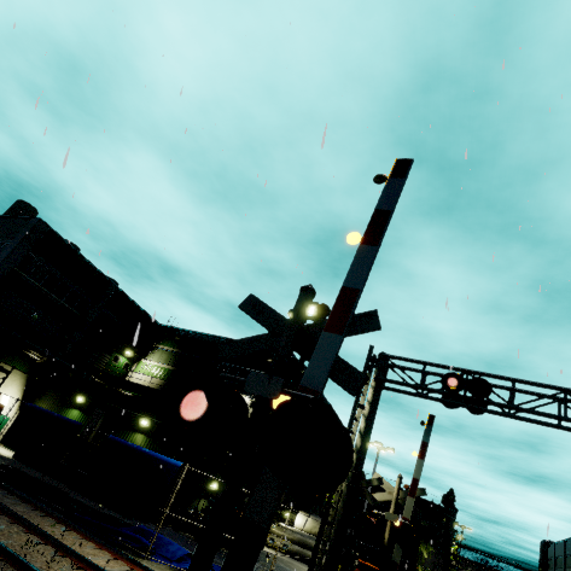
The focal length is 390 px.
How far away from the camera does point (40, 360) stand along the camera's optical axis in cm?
3018

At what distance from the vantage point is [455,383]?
12133 millimetres

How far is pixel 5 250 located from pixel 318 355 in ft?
107

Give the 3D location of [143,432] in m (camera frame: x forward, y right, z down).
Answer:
(25.78, -9.40, 9.93)

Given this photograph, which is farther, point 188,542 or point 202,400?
point 188,542

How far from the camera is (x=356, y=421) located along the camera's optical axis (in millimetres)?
13584

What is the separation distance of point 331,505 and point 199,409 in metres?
10.0

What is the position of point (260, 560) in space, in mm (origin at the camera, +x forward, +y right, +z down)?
(23555, -1523, 17181)

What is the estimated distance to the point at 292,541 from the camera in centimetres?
3280

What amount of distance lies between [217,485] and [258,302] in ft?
87.0

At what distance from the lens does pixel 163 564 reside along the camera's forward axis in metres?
13.6

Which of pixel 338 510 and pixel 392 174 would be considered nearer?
pixel 392 174

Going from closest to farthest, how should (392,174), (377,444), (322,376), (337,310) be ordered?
(322,376) → (337,310) → (392,174) → (377,444)

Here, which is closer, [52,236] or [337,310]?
[337,310]

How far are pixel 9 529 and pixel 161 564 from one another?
5.50 meters

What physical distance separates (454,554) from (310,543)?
185ft

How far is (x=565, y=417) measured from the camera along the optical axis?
1092 centimetres

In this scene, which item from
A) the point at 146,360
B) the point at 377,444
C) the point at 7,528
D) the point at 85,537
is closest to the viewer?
the point at 7,528

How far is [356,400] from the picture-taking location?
13.3 metres

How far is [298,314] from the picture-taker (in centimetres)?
441

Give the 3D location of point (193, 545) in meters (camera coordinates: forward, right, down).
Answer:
(19.95, -4.73, 13.63)

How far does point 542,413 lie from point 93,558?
13737 millimetres

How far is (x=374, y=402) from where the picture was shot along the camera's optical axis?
13254mm
